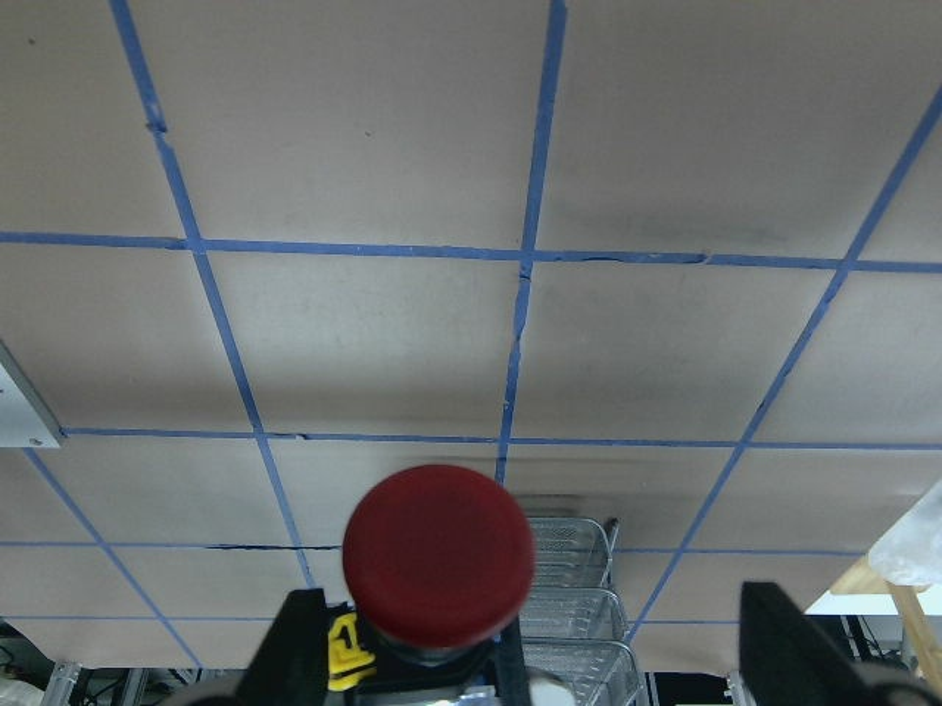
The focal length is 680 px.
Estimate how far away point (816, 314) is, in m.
0.545
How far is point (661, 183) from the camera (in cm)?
45.4
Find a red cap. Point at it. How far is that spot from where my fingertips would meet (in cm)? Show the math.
Where the fingertips would meet: pixel (528, 600), depth ≈ 16.0 cm
Red cap: pixel (439, 555), depth ≈ 13.4 cm
Ahead = object depth - fingertip depth = 13.4 - 16.0 = -2.6 cm
Right of the fingertips ≈ -1.9 cm
Down from the fingertips ≈ -1.8 cm
Straight-line distance = √(ahead² + right² + down²) = √((-2.6)² + (-1.9)² + (-1.8)²) = 3.7 cm
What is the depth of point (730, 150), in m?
0.437
